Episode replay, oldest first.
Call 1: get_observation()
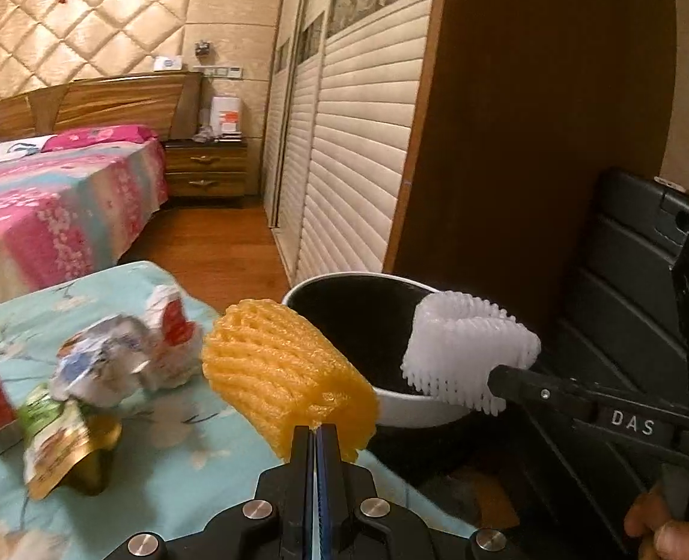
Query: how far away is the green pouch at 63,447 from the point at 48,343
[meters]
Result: 0.166 metres or so.
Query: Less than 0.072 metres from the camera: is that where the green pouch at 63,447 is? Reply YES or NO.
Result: NO
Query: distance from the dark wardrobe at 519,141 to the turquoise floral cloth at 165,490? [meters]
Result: Somewhere around 0.563 metres.
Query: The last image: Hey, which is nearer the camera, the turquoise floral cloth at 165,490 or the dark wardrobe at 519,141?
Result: The nearer one is the turquoise floral cloth.
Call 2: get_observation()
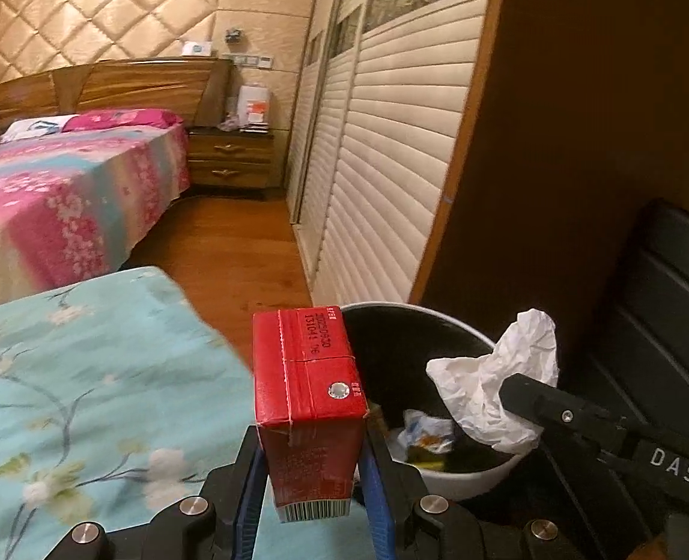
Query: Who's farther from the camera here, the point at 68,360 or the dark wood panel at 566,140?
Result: The dark wood panel at 566,140, I'd say.
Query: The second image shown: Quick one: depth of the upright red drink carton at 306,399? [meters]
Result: 0.096 metres from the camera.
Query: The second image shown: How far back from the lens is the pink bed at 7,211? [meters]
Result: Maybe 0.470 metres.
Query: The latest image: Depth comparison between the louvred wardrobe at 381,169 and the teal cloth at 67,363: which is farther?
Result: The louvred wardrobe, it's more distant.
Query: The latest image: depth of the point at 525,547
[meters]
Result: Roughly 0.056 metres from the viewpoint.
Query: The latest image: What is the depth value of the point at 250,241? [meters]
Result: It's 1.630 metres away.
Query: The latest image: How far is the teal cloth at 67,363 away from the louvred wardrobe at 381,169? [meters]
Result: I get 0.707 metres.
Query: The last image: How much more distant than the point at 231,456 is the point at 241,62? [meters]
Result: Around 1.722 metres deeper.
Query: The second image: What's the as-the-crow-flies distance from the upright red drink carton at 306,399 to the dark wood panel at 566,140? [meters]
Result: Roughly 0.473 metres.
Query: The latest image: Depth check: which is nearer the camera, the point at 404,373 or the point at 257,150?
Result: The closer one is the point at 404,373.
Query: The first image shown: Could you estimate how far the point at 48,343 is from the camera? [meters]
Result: Approximately 0.263 metres.
